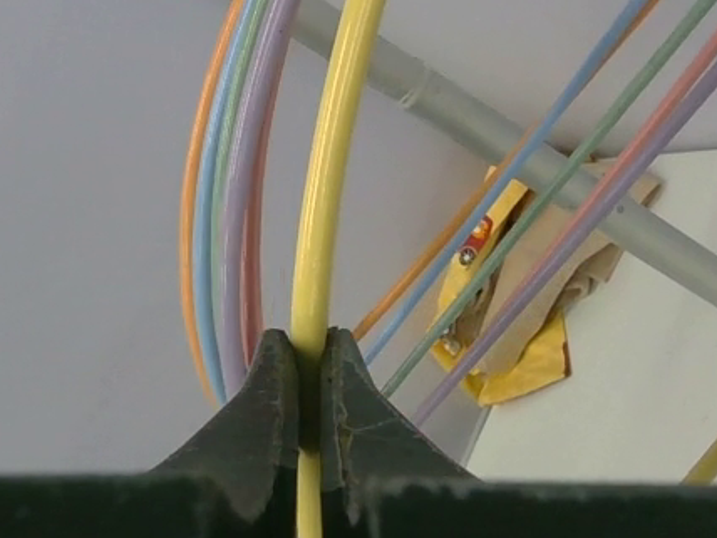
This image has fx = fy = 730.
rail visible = Y
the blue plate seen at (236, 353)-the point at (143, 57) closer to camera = No blue plate in view
